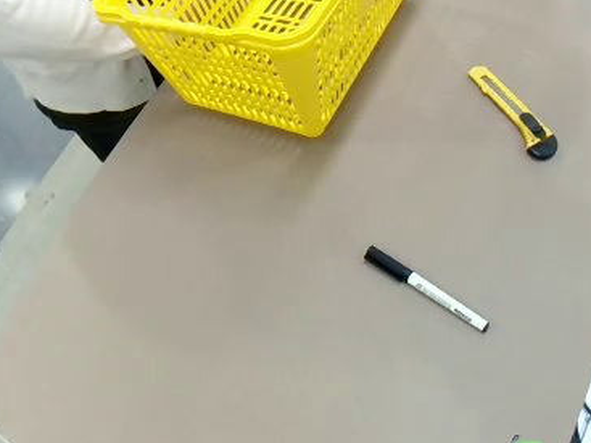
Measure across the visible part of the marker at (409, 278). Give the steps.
Real size: about 13.5 cm
Edges: (367, 251), (486, 327)
Apparent size = sqrt((486 - 367)^2 + (327 - 251)^2) = 141 px
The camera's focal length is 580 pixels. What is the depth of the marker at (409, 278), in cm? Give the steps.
Distance from the camera = focal length * real size / apparent size = 580 * 13.5 / 141 = 55.5 cm
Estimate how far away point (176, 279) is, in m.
0.595
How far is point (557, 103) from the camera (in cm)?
61.0
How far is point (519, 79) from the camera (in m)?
0.631
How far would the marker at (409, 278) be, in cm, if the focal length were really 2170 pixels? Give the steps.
Distance from the camera = focal length * real size / apparent size = 2170 * 13.5 / 141 = 207.8 cm
